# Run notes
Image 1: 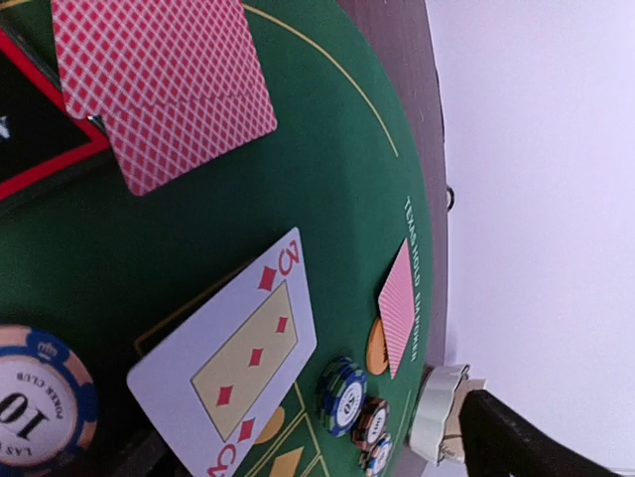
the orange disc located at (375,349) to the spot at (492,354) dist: 37 cm
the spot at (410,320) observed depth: 28 cm
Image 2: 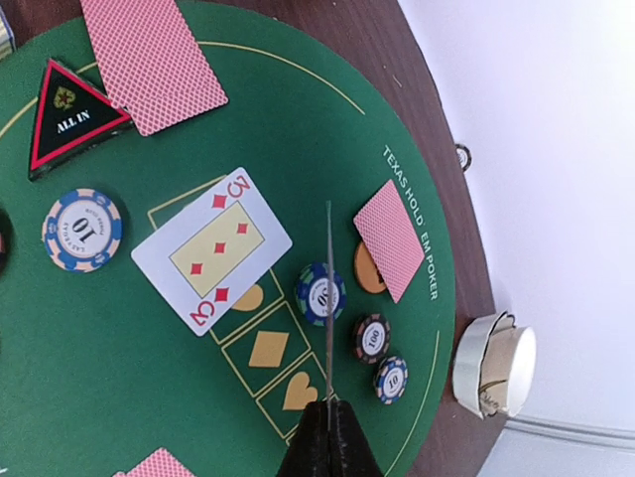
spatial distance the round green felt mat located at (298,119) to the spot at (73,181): 16 cm
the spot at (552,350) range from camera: 45 cm
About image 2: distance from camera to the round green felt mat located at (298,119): 24 cm
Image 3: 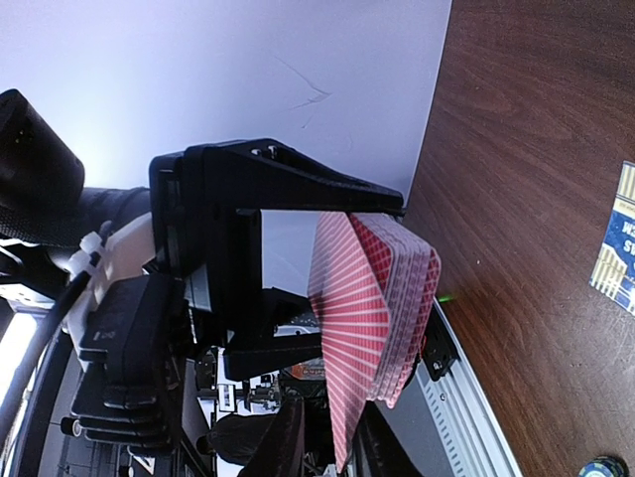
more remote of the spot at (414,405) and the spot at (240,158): The spot at (414,405)
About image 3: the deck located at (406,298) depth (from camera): 10 cm
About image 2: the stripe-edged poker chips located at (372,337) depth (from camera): 26 cm
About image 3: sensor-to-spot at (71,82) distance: 39 cm
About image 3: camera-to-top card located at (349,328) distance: 12 cm
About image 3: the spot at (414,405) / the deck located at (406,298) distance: 47 cm
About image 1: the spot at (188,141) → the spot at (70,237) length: 4 cm
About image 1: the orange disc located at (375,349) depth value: 21 cm
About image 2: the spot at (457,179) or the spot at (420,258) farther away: The spot at (457,179)
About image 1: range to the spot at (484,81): 33 cm
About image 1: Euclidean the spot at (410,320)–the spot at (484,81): 28 cm
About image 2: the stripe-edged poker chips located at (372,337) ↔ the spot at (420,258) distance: 11 cm
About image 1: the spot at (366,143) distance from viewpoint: 19 cm
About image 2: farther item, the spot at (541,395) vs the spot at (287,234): The spot at (541,395)
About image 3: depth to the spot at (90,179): 50 cm
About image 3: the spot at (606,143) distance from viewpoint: 18 cm
